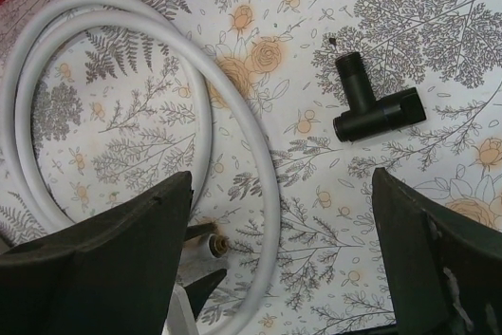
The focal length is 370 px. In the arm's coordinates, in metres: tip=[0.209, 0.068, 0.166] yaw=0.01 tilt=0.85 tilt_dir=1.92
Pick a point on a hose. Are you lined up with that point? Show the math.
Hose: pixel (41, 39)
Where the gripper would land if lowered straight down: (348, 144)
Error right in the image ≈ -0.333 m
Error up in the image ≈ 0.096 m
Image right, in the arm's axes = (cos(yaw), sin(yaw)) = (cos(0.01), sin(0.01)) = (1.000, 0.010)
Image up, in the arm's axes = (-sin(yaw), cos(yaw)) = (-0.010, 1.000)
Move = error right * image right + error up * image up = -0.333 * (1.000, 0.010) + 0.096 * (-0.010, 1.000) = (-0.334, 0.093) m
New position = tip + move = (0.209, 0.068) + (-0.334, 0.093) = (-0.125, 0.161) m
Distance to move = sqrt((-0.334)^2 + 0.093^2) = 0.347 m
Lined up (within 0.02 m)? 0.347 >= 0.02, so no
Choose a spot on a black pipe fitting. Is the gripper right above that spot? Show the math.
Black pipe fitting: pixel (370, 117)
Where the gripper would land if lowered straight down: (348, 144)
Error right in the image ≈ 0.017 m
Error up in the image ≈ 0.020 m
Image right, in the arm's axes = (cos(yaw), sin(yaw)) = (cos(0.01), sin(0.01)) = (1.000, 0.010)
Image up, in the arm's axes = (-sin(yaw), cos(yaw)) = (-0.010, 1.000)
Move = error right * image right + error up * image up = 0.017 * (1.000, 0.010) + 0.020 * (-0.010, 1.000) = (0.017, 0.020) m
New position = tip + move = (0.209, 0.068) + (0.017, 0.020) = (0.226, 0.088) m
Distance to move = sqrt(0.017^2 + 0.020^2) = 0.026 m
Lined up (within 0.02 m)? 0.026 >= 0.02, so no
